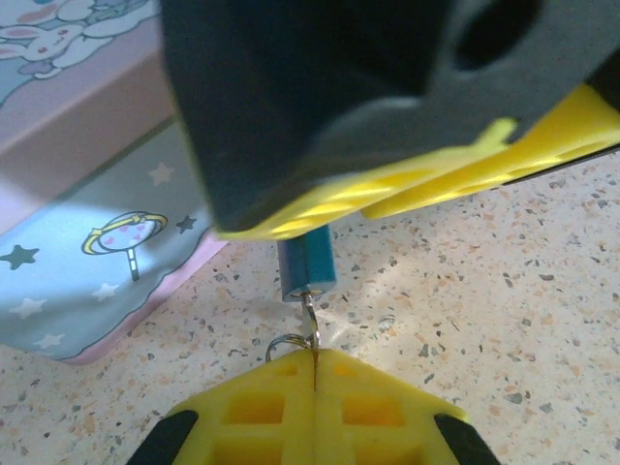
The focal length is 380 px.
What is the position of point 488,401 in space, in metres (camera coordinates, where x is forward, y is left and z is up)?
(0.101, -0.049, -0.046)

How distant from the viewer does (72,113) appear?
0.071 metres

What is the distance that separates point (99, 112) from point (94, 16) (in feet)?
0.099

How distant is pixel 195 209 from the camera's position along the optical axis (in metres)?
0.114

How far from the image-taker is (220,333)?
4.79 inches

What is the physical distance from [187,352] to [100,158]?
0.221 ft

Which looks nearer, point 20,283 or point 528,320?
point 20,283

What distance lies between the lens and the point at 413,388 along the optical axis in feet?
0.234

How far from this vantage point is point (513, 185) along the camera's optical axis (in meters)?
0.135

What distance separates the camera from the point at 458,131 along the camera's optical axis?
0.029m

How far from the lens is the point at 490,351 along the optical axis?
108mm

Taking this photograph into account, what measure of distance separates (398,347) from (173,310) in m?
0.075

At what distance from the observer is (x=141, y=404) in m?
0.114

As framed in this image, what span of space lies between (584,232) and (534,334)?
1.63 inches

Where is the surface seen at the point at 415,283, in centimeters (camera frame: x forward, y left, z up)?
(12.2, -3.4, -1.7)

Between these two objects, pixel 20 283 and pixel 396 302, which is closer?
pixel 20 283

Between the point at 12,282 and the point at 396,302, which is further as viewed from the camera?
the point at 396,302

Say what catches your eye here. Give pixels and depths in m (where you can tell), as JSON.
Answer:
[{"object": "small teal padlock", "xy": [306, 263], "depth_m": 0.086}, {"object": "thin metal key", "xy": [310, 318]}]
